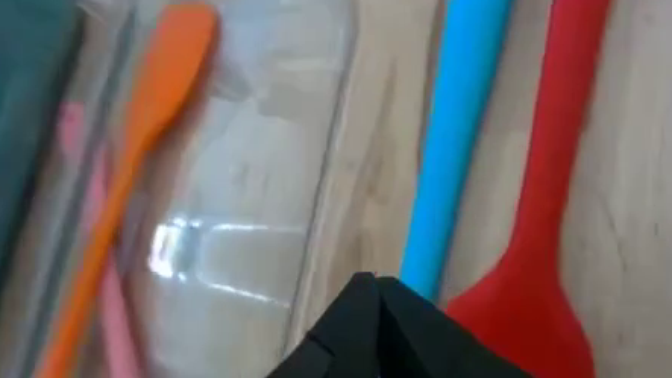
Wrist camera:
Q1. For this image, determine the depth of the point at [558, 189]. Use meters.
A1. Approximately 0.124m.

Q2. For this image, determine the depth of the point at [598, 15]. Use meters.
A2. Approximately 0.133m.

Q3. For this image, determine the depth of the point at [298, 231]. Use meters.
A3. Approximately 0.162m.

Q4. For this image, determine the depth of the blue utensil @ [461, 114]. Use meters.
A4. Approximately 0.140m.

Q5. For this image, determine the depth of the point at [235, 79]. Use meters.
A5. Approximately 0.197m.

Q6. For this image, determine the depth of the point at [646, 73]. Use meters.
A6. Approximately 0.124m.

